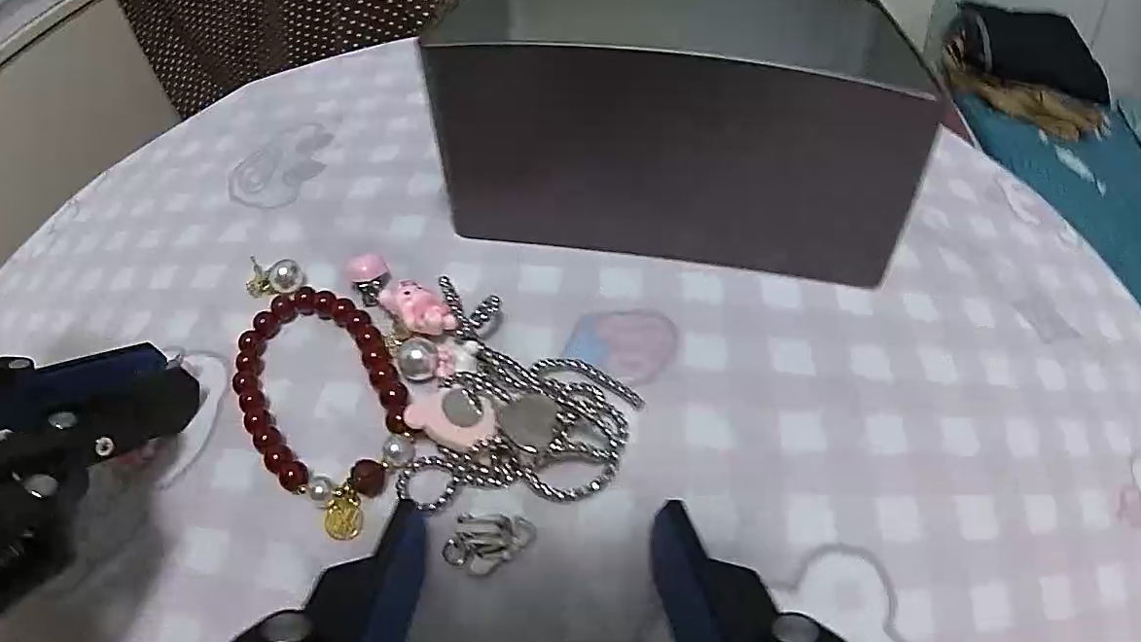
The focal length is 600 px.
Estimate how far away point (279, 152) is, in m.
0.244
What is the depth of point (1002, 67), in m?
0.716
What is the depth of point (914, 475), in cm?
12.9
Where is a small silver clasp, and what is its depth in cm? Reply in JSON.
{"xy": [485, 543], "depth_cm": 12.8}
